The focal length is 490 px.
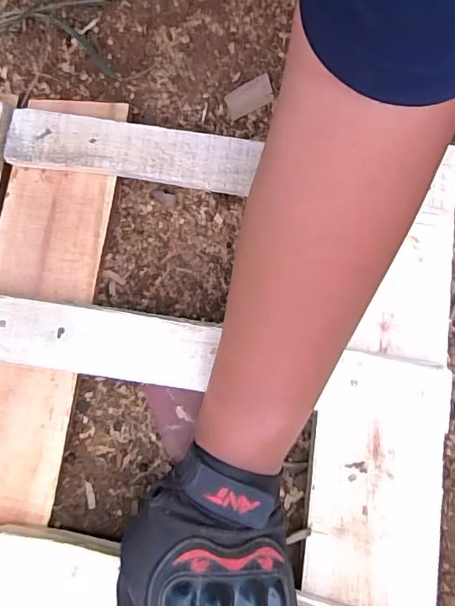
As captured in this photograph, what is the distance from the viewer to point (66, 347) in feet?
1.178

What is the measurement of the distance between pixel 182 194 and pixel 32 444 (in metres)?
0.228

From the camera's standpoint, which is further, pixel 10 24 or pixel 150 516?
pixel 10 24

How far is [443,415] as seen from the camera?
1.189ft

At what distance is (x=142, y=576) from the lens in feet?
1.041

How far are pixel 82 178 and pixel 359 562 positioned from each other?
1.139ft

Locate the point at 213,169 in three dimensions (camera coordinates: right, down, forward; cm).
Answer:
(-1.1, -10.4, 36.7)

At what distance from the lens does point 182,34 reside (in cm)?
38.5

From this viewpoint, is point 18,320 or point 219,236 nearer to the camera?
point 18,320

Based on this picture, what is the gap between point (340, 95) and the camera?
0.230 meters

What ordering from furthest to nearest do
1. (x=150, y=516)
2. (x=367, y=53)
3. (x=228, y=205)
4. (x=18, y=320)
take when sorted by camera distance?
1. (x=228, y=205)
2. (x=18, y=320)
3. (x=150, y=516)
4. (x=367, y=53)

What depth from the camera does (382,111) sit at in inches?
8.92

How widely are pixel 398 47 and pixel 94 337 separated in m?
0.269

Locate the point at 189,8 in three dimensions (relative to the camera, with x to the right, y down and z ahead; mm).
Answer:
(-32, -250, 382)

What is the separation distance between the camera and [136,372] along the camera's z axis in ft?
1.186

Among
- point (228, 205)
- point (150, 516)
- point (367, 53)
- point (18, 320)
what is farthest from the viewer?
point (228, 205)

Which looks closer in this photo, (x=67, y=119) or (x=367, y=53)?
(x=367, y=53)

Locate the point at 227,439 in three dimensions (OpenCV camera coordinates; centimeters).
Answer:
(-0.1, 8.1, 31.5)

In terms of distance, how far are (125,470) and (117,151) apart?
0.249 meters

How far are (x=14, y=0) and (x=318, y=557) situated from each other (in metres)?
0.502

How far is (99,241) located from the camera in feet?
1.260

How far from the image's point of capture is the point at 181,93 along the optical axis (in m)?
0.398

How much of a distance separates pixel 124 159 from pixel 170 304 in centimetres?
13.0
